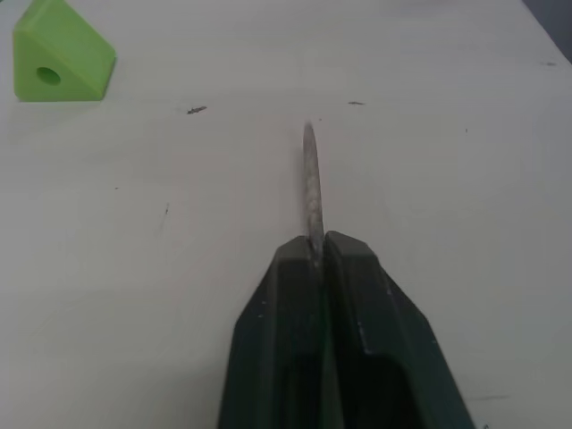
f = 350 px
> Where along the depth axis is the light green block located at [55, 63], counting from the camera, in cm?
approximately 12.4 cm
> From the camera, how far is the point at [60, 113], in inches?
approximately 5.2 in
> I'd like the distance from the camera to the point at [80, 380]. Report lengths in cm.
approximately 8.2 cm
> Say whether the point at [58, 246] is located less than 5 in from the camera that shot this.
yes
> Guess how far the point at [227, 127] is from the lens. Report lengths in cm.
approximately 13.1 cm
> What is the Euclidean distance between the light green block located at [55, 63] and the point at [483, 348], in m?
approximately 0.163 m
